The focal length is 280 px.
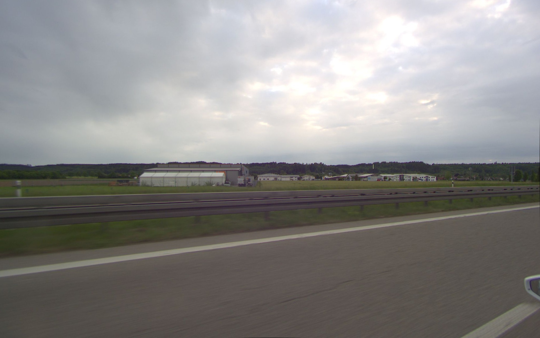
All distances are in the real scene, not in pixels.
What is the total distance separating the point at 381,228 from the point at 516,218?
19.8 ft

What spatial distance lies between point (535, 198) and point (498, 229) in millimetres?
13522

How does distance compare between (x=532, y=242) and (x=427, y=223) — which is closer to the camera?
(x=532, y=242)

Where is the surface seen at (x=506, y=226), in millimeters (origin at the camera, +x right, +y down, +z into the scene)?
(6957, 1575, 8202)

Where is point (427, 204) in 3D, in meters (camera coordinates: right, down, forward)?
(6.91, 1.43, 12.35)

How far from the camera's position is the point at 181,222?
23.5 ft

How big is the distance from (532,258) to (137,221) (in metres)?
8.24

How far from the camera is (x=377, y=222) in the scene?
837cm

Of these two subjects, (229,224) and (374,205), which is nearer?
(229,224)

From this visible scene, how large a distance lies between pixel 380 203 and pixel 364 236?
388 cm

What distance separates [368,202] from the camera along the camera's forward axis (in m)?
9.67

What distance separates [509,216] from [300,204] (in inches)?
319

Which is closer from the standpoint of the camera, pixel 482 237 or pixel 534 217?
pixel 482 237

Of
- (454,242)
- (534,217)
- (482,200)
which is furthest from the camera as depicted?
(482,200)

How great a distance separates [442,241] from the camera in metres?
6.15

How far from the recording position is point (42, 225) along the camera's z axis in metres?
5.17

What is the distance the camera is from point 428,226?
7.97 meters

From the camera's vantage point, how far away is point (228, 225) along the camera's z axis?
6992mm

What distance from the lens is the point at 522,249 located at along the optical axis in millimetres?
5659

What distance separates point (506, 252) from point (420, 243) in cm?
148

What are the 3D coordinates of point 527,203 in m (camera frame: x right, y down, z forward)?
(13.88, 1.70, 15.05)

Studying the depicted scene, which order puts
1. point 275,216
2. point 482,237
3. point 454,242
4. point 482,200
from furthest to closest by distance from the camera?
point 482,200
point 275,216
point 482,237
point 454,242

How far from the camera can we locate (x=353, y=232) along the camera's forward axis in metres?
6.88
